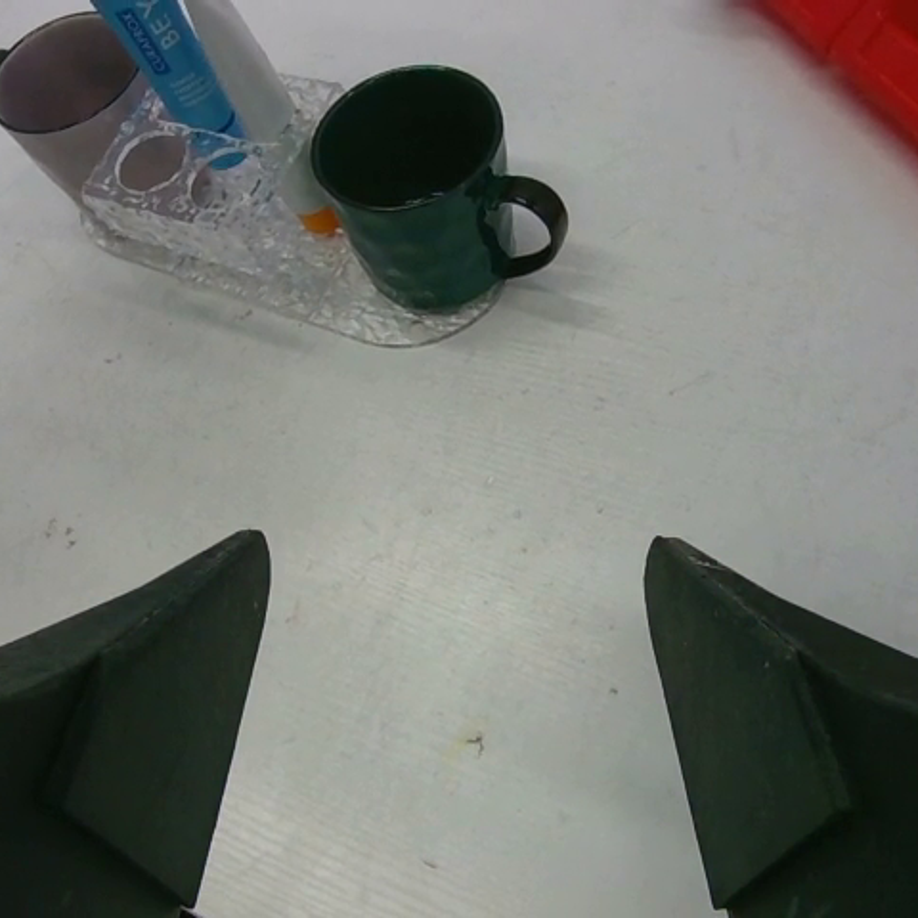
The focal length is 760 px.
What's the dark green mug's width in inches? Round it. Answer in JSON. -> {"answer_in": 3}
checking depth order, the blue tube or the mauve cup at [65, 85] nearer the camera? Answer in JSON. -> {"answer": "blue tube"}
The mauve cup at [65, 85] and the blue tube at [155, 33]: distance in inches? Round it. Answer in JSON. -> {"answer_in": 5}
